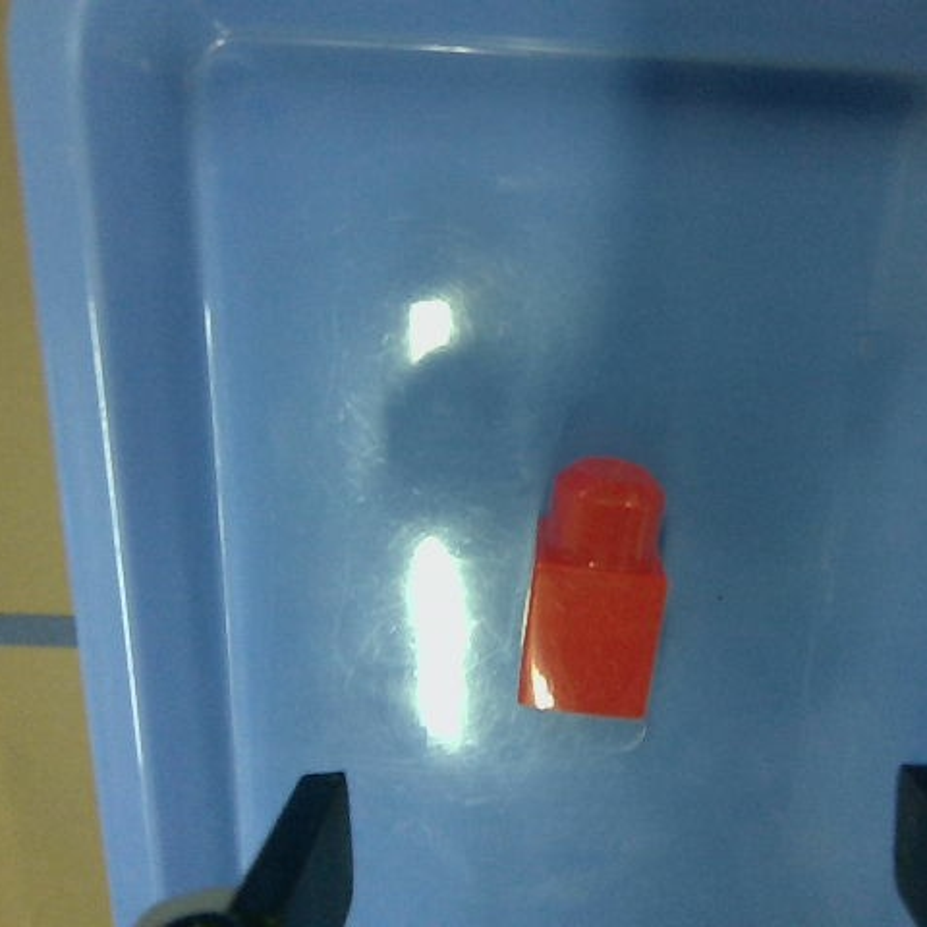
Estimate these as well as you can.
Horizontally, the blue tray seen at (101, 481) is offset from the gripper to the left.
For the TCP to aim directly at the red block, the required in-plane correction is 0 cm to the left and 2 cm up.
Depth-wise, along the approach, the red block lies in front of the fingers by 5 cm.
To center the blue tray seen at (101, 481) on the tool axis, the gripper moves 11 cm to the left and 5 cm up.
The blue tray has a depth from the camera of 20 cm.
